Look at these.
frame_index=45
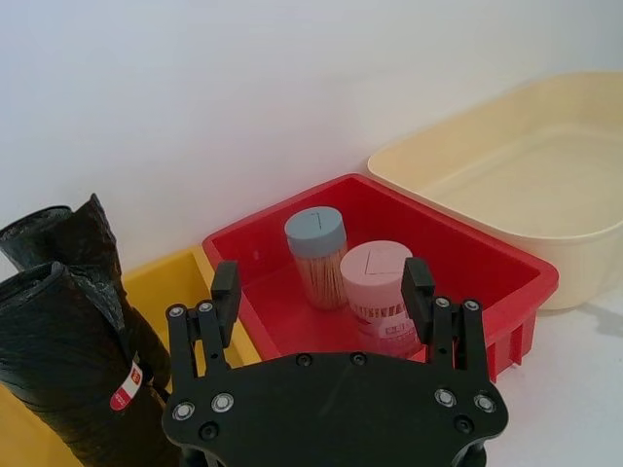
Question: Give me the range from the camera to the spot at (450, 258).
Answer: 0.33 m

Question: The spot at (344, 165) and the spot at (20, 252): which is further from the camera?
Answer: the spot at (344, 165)

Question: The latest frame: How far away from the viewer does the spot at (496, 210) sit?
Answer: 0.47 m

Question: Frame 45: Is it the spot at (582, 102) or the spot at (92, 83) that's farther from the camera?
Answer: the spot at (582, 102)

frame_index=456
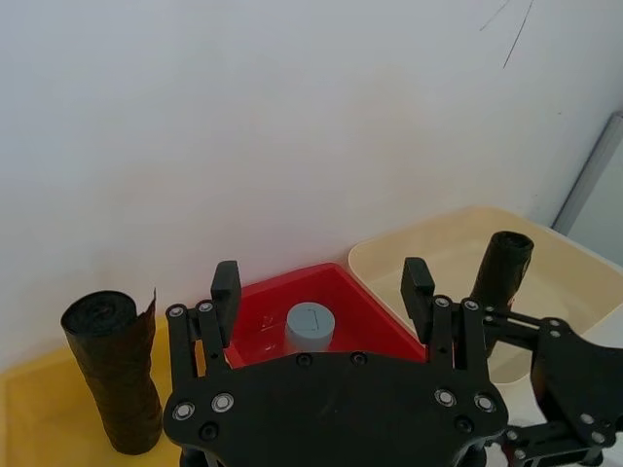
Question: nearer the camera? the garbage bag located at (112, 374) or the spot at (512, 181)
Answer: the garbage bag located at (112, 374)

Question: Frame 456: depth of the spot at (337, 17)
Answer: 0.36 m

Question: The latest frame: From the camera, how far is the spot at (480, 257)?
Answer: 0.70 m

